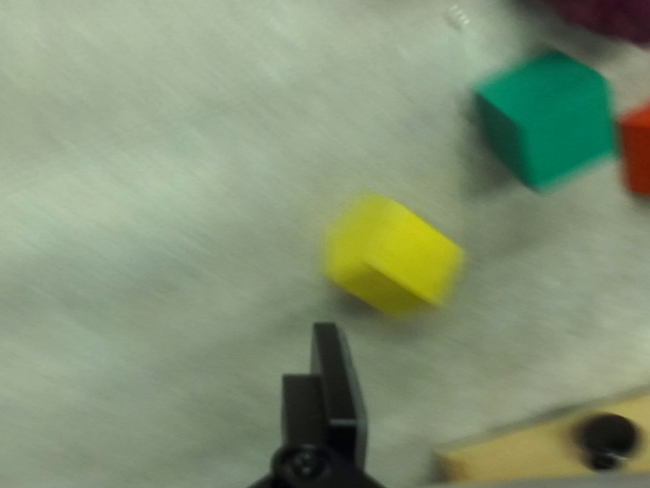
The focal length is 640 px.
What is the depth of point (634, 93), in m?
0.26
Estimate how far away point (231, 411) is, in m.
0.34
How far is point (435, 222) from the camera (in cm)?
28.6
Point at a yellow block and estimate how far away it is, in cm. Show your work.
Pixel: (393, 256)
Opposite edges: (334, 224), (449, 293)
Span in the image = √((449 − 334)² + (293 − 224)²) = 134 px
Actual span ≈ 5.6 cm
Distance = focal length × actual span ÷ span in the image = 640 × 5.6 ÷ 134 = 26.7 cm
